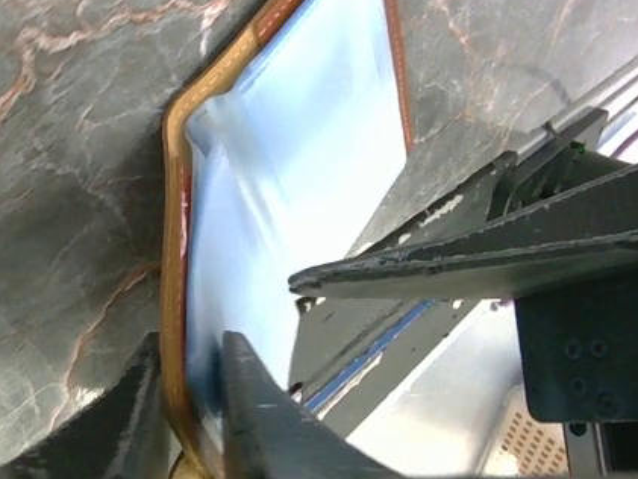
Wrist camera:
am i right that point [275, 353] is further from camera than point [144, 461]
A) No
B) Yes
B
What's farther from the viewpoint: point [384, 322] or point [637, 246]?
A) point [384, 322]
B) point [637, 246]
A
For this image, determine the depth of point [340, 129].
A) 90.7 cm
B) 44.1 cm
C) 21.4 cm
C
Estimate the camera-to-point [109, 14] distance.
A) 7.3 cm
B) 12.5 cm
B
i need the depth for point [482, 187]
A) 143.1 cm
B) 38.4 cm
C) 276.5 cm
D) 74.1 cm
B
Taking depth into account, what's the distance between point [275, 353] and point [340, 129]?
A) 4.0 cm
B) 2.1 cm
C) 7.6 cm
C
